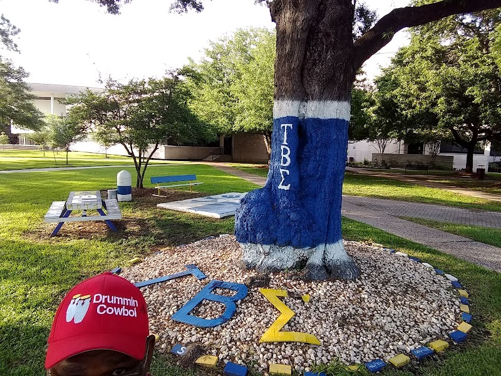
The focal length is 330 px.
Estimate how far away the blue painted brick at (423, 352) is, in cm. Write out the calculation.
Opposite edges: (413, 356), (431, 349)
Actual size ≈ 15.9 cm
Apparent size = √((431 − 413)² + (356 − 349)²) = 19 px
Distance from the camera = focal length × actual size / apparent size = 330 × 15.9 / 19 = 276.2 cm
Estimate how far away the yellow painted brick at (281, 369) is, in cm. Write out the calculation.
Opposite edges: (268, 368), (291, 370)
Actual size ≈ 17.4 cm
Apparent size = √((291 − 268)² + (370 − 368)²) = 23 px
Distance from the camera = focal length × actual size / apparent size = 330 × 17.4 / 23 = 249.7 cm
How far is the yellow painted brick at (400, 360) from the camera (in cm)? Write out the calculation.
Opposite edges: (391, 364), (409, 356)
Actual size ≈ 15.4 cm
Apparent size = √((409 − 391)² + (364 − 356)²) = 20 px
Distance from the camera = focal length × actual size / apparent size = 330 × 15.4 / 20 = 254.1 cm
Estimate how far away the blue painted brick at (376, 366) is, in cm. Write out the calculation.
Opposite edges: (366, 368), (385, 362)
Actual size ≈ 15.5 cm
Apparent size = √((385 − 366)² + (368 − 362)²) = 20 px
Distance from the camera = focal length × actual size / apparent size = 330 × 15.5 / 20 = 255.8 cm
